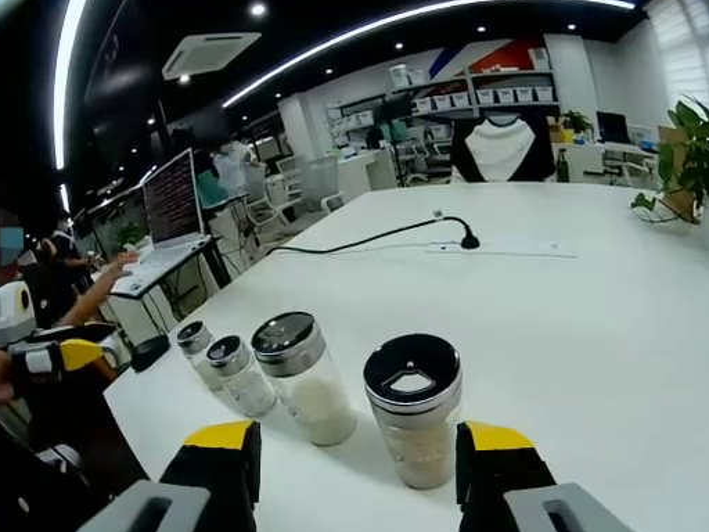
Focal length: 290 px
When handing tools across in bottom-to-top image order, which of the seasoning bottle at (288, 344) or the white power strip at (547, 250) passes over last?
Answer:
The white power strip
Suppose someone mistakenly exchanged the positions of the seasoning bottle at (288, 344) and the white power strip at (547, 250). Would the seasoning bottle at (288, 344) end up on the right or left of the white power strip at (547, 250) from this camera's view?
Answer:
Right
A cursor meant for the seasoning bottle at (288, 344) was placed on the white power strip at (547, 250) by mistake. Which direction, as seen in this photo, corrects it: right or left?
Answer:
Left
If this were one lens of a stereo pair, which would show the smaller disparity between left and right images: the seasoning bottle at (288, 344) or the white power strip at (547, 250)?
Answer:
The white power strip
